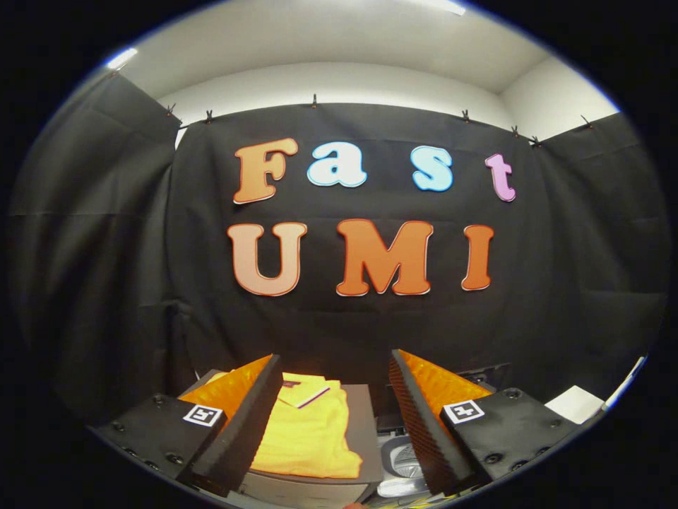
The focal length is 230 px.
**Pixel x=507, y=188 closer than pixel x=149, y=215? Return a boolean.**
False

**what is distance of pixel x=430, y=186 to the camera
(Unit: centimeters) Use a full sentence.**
The distance from the camera to pixel x=430, y=186 comes out to 87 centimeters.

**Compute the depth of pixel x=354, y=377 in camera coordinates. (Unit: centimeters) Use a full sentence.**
The estimated depth of pixel x=354, y=377 from the camera is 89 centimeters.

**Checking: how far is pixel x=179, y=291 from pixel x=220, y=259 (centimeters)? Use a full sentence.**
The distance from pixel x=179, y=291 to pixel x=220, y=259 is 27 centimeters.

